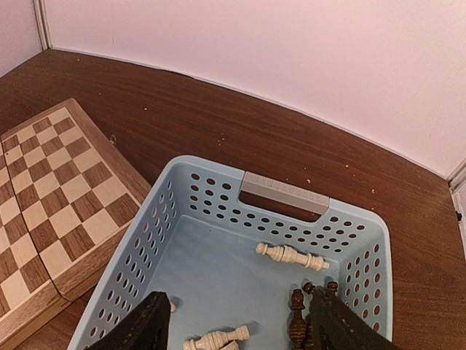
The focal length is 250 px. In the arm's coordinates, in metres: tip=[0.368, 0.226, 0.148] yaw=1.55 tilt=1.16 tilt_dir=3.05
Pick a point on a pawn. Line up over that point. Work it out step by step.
Pawn: at (212, 340)
Going straight down, the gripper lands at: (220, 332)
Error right in the image ≈ -0.007 m
Error up in the image ≈ -0.008 m
Image right, in the arm's axes = (cos(yaw), sin(yaw)) = (cos(1.55), sin(1.55)) = (0.021, 1.000)
Image up, in the arm's axes = (-sin(yaw), cos(yaw)) = (-1.000, 0.021)
Move = error right · image right + error up · image up = -0.007 · (0.021, 1.000) + (-0.008) · (-1.000, 0.021) = (0.008, -0.007) m
New position = tip + move = (0.368, 0.226) + (0.008, -0.007) = (0.376, 0.219) m
Length of the move = √(0.008² + (-0.007)²) = 0.011 m
Lined up already (within 0.02 m)? 0.011 < 0.02, so yes
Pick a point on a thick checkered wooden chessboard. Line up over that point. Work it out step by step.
Thick checkered wooden chessboard: at (71, 195)
Going straight down, the gripper lands at: (220, 332)
Error right in the image ≈ -0.170 m
Error up in the image ≈ 0.117 m
Image right, in the arm's axes = (cos(yaw), sin(yaw)) = (cos(1.55), sin(1.55)) = (0.021, 1.000)
Image up, in the arm's axes = (-sin(yaw), cos(yaw)) = (-1.000, 0.021)
Move = error right · image right + error up · image up = -0.170 · (0.021, 1.000) + 0.117 · (-1.000, 0.021) = (-0.121, -0.168) m
New position = tip + move = (0.368, 0.226) + (-0.121, -0.168) = (0.247, 0.058) m
Length of the move = √((-0.121)² + (-0.168)²) = 0.207 m
Lined up already (within 0.02 m)? 0.207 ≥ 0.02, so no
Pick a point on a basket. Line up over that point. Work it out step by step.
Basket: at (186, 247)
Going straight down, the gripper lands at: (220, 332)
Error right in the image ≈ -0.036 m
Error up in the image ≈ 0.086 m
Image right, in the arm's axes = (cos(yaw), sin(yaw)) = (cos(1.55), sin(1.55)) = (0.021, 1.000)
Image up, in the arm's axes = (-sin(yaw), cos(yaw)) = (-1.000, 0.021)
Move = error right · image right + error up · image up = -0.036 · (0.021, 1.000) + 0.086 · (-1.000, 0.021) = (-0.087, -0.034) m
New position = tip + move = (0.368, 0.226) + (-0.087, -0.034) = (0.281, 0.192) m
Length of the move = √((-0.087)² + (-0.034)²) = 0.093 m
Lined up already (within 0.02 m)? 0.093 ≥ 0.02, so no
